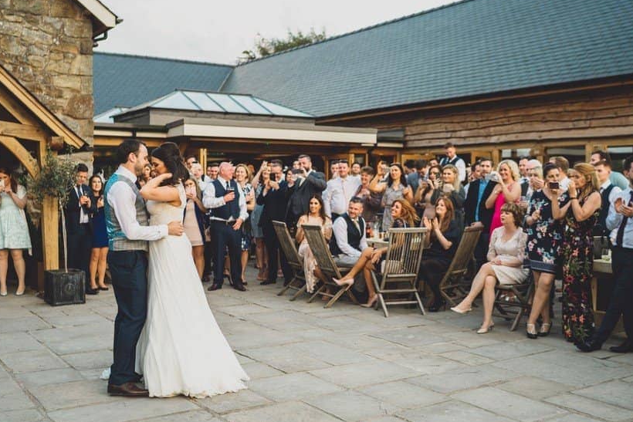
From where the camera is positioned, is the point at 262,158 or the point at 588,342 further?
the point at 262,158

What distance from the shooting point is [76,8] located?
11.2m

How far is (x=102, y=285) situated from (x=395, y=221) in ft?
14.4

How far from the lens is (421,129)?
16.8 meters

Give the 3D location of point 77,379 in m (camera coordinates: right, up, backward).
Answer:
(-1.84, -1.30, -5.19)

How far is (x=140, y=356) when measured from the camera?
494 cm

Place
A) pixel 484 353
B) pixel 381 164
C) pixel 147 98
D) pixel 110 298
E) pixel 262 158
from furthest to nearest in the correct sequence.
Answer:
pixel 147 98 → pixel 262 158 → pixel 381 164 → pixel 110 298 → pixel 484 353

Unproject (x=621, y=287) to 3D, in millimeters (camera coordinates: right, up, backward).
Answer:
(2719, -680, -5944)

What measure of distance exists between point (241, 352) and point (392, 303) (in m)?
2.14

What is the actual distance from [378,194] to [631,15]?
7.90 meters

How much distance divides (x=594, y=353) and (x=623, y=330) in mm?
906

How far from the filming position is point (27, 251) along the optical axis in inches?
407

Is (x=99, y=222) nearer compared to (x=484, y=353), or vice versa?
(x=484, y=353)

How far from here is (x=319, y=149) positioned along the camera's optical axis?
1659 centimetres

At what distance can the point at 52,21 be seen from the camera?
10934 mm

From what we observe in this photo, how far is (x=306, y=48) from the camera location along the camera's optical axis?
25864 millimetres

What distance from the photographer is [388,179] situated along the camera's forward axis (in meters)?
9.73

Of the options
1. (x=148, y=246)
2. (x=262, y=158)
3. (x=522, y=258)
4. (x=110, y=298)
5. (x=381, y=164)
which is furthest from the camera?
(x=262, y=158)

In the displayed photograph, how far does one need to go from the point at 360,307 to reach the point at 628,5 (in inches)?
409

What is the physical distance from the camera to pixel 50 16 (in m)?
10.9

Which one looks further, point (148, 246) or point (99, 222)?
point (99, 222)

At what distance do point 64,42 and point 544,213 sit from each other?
27.3ft

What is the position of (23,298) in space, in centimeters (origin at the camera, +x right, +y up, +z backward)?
(-389, -117, -892)
